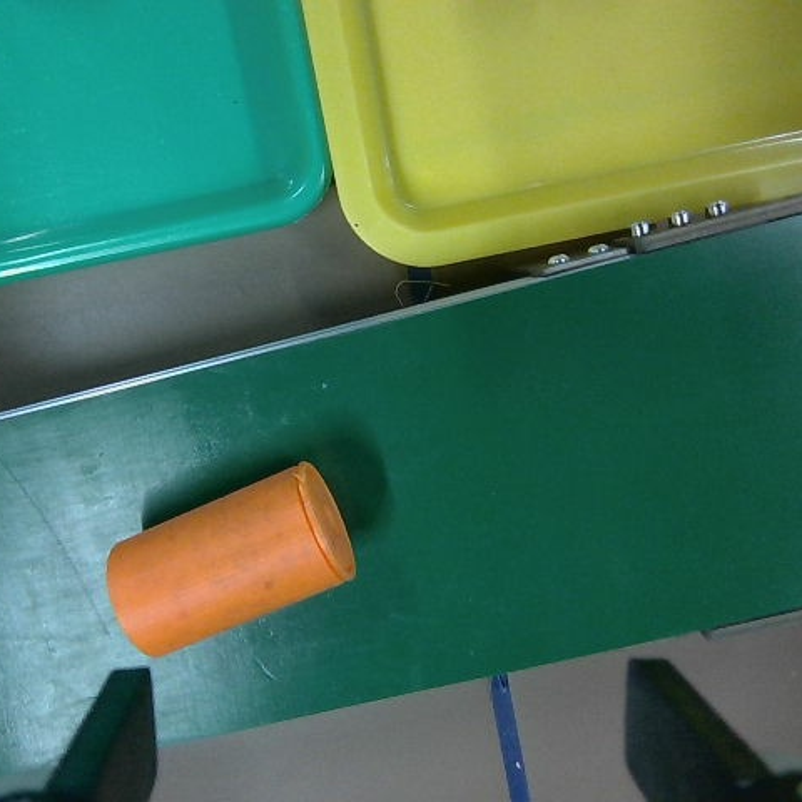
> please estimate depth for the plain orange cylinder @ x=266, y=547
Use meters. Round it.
Somewhere near 0.27 m.
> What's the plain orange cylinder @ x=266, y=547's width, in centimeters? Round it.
4 cm wide.
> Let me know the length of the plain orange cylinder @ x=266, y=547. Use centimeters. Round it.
Somewhere around 9 cm.
